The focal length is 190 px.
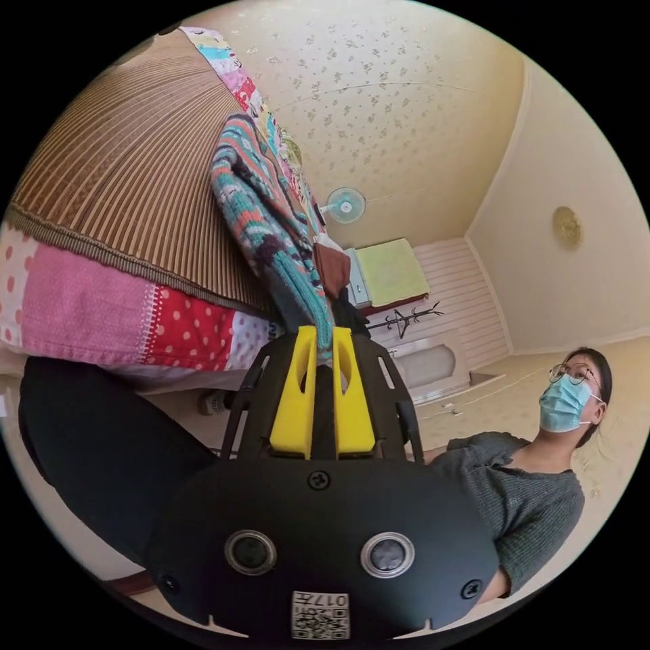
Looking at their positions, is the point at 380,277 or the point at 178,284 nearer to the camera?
the point at 178,284

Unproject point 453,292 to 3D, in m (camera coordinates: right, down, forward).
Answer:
(2.299, -0.727, 3.030)

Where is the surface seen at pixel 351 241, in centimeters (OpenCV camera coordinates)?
(36.2, -145.5, 285.4)

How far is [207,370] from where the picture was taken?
0.740ft

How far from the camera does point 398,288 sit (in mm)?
2870

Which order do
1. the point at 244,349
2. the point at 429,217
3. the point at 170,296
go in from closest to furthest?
1. the point at 170,296
2. the point at 244,349
3. the point at 429,217

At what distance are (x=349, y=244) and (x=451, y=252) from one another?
2.06 metres

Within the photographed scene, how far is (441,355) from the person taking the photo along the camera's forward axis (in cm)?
300.2

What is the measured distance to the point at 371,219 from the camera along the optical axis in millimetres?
2417

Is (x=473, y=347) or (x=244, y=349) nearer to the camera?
(x=244, y=349)

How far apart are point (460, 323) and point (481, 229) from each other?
1769 mm

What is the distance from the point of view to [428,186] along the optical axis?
1.87 meters

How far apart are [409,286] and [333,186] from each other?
186.0 centimetres

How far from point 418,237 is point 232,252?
3603mm

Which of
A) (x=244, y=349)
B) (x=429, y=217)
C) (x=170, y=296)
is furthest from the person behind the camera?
(x=429, y=217)

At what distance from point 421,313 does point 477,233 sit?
1.91 m

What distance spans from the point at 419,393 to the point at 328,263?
291.7 centimetres

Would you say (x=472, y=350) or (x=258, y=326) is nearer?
(x=258, y=326)

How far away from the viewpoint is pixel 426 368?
10.005ft

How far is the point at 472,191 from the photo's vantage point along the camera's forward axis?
185.7cm

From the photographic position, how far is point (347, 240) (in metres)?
2.80

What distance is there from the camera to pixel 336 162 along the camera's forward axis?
4.888 feet

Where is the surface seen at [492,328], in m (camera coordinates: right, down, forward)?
(3.071, -0.086, 2.806)
